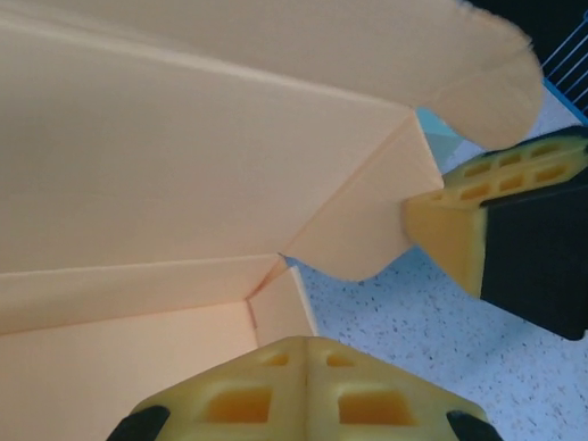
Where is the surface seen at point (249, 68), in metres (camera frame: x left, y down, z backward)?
(0.011, -0.039, -0.113)

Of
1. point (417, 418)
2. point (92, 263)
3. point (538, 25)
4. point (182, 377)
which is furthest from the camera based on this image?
point (538, 25)

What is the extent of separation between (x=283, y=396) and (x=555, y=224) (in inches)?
4.03

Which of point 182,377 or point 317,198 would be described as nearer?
point 317,198

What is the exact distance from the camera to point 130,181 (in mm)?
133

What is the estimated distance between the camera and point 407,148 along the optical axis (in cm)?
15.9

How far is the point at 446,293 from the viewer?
1.015 ft

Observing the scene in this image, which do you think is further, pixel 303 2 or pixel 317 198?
pixel 317 198

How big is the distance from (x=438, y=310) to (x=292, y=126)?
20.8 centimetres

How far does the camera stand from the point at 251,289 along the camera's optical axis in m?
0.234

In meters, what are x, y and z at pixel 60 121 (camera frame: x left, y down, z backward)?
(0.055, -0.024, -0.104)

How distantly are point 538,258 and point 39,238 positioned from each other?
156 mm

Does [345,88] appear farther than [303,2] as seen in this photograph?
Yes

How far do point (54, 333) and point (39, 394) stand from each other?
24 millimetres

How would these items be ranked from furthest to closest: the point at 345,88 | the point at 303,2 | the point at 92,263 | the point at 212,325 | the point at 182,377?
the point at 212,325
the point at 182,377
the point at 92,263
the point at 345,88
the point at 303,2

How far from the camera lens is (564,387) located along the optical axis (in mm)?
299

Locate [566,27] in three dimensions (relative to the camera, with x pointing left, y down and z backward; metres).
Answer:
(-0.397, -0.280, -0.618)

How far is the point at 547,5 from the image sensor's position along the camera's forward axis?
63.1 centimetres

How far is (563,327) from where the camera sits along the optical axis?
14.3cm

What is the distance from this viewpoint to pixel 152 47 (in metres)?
0.097

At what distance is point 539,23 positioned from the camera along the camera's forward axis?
64.6 cm

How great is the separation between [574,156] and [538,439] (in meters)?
0.209

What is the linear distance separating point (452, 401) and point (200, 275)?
0.498ft
